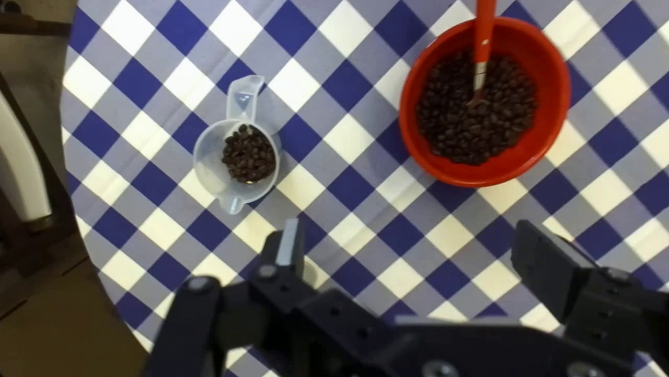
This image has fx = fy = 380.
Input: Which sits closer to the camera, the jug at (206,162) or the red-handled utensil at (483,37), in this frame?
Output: The red-handled utensil.
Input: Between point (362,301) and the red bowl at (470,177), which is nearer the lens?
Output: The red bowl at (470,177).
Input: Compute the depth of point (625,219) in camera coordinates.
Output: About 45.3 cm.
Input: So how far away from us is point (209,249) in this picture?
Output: About 48.6 cm.
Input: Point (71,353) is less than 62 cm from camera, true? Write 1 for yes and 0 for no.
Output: 0
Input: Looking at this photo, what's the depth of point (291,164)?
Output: About 45.1 cm.
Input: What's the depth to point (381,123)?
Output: About 43.3 cm.
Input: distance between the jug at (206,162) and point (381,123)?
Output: About 20.9 cm.
